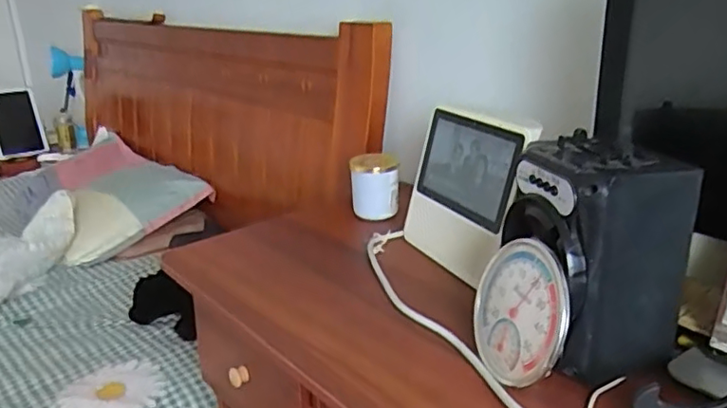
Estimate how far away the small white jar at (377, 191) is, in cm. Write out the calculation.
Opposite edges: (373, 153), (373, 221)
Real span ≈ 10.1 cm
Span in the image = 221 − 153 = 68 px
Focal length ≈ 600 px
Distance from the camera = focal length × real span / span in the image = 600 × 10.1 / 68 = 89.1 cm
